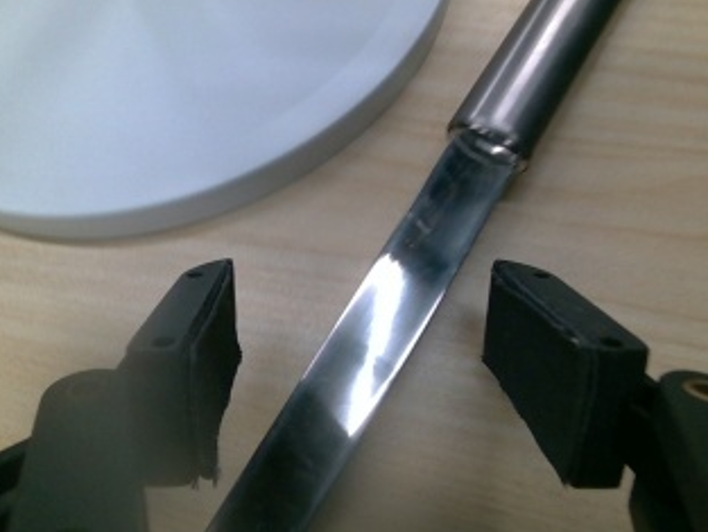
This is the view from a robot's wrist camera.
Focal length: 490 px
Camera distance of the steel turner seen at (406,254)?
About 11.3 centimetres

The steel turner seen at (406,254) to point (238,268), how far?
About 4.2 centimetres

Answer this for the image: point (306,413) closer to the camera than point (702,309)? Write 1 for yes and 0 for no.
1

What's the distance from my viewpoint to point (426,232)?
About 11.6 centimetres

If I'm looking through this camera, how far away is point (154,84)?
About 13.1 centimetres

